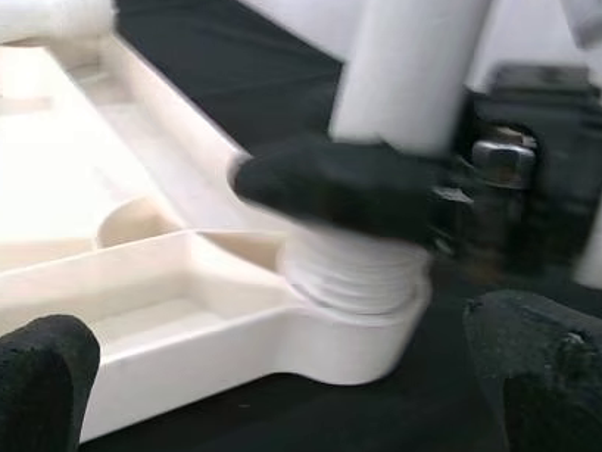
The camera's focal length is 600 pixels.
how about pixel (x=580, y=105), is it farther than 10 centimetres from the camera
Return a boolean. true
